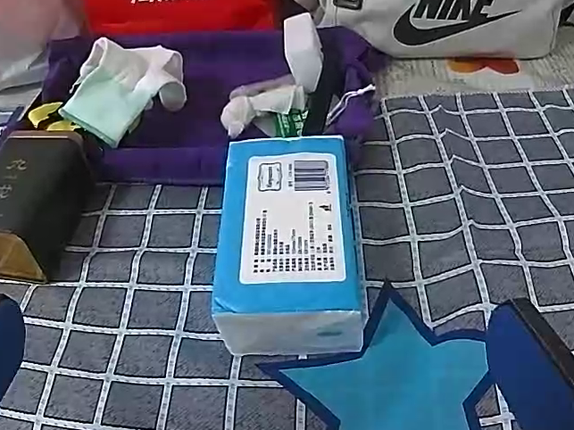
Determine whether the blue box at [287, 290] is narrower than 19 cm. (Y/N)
Y
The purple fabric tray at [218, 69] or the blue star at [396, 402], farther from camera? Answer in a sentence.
Between the blue star at [396, 402] and the purple fabric tray at [218, 69], the one that lies farther from the camera is the purple fabric tray.
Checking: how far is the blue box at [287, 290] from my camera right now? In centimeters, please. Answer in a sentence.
From the lens, the blue box at [287, 290] is about 31.5 cm away.
